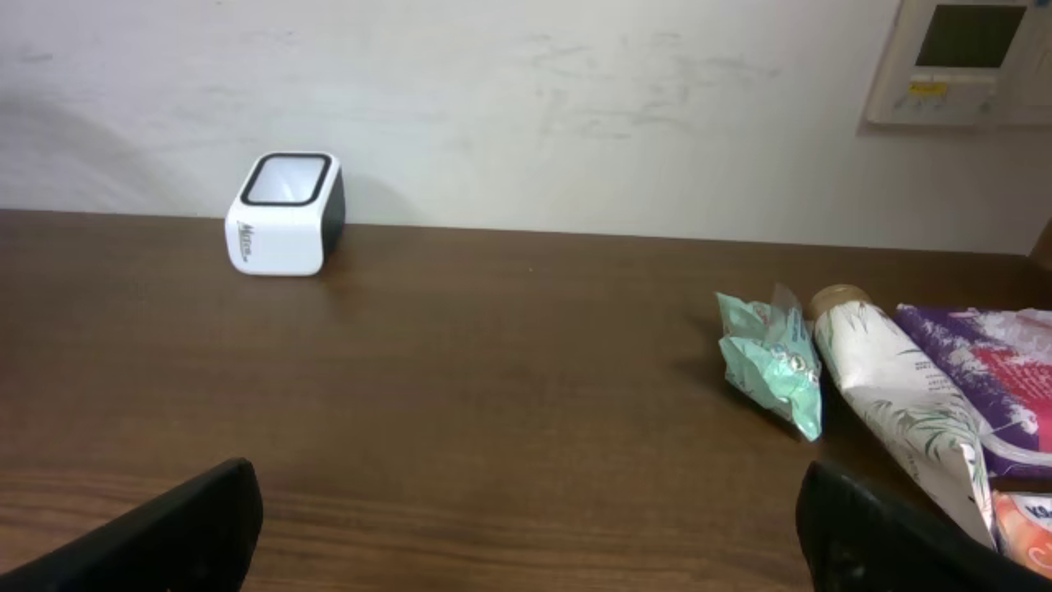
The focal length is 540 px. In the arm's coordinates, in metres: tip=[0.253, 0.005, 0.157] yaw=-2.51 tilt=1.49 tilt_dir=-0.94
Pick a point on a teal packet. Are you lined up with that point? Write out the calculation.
Teal packet: pixel (770, 359)
Going straight down, the gripper lands: below the picture
Error right in the picture ≈ 0.165 m
Error up in the picture ≈ 0.219 m
Picture right, in the arm's axes = (cos(yaw), sin(yaw)) = (cos(-2.51), sin(-2.51)) = (-0.807, -0.590)
Picture up, in the arm's axes = (-sin(yaw), cos(yaw)) = (0.590, -0.807)
Move = error right × picture right + error up × picture up = 0.165 × (-0.807, -0.590) + 0.219 × (0.590, -0.807) = (-0.004, -0.274) m
Target = tip + move = (0.253, 0.005) + (-0.004, -0.274) = (0.249, -0.269) m
Length of the move = √((-0.004)² + (-0.274)²) = 0.274 m
Lined up (within 0.02 m)? 0.274 ≥ 0.02, so no
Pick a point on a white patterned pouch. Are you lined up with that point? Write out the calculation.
White patterned pouch: pixel (896, 403)
Going straight down, the gripper lands: below the picture
Error right in the picture ≈ 0.232 m
Error up in the picture ≈ 0.187 m
Picture right, in the arm's axes = (cos(yaw), sin(yaw)) = (cos(-2.51), sin(-2.51)) = (-0.807, -0.590)
Picture up, in the arm's axes = (-sin(yaw), cos(yaw)) = (0.590, -0.807)
Move = error right × picture right + error up × picture up = 0.232 × (-0.807, -0.590) + 0.187 × (0.590, -0.807) = (-0.077, -0.288) m
Target = tip + move = (0.253, 0.005) + (-0.077, -0.288) = (0.176, -0.283) m
Length of the move = √((-0.077)² + (-0.288)²) = 0.298 m
Lined up (within 0.02 m)? 0.298 ≥ 0.02, so no
